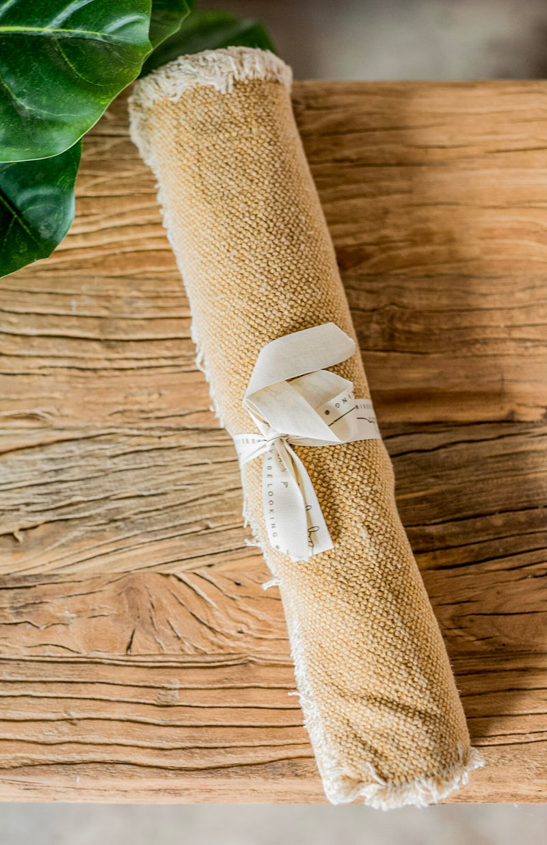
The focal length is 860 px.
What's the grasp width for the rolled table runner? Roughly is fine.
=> about 64 millimetres
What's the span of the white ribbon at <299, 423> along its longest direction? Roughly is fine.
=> about 107 millimetres
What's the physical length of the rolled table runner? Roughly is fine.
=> about 374 millimetres
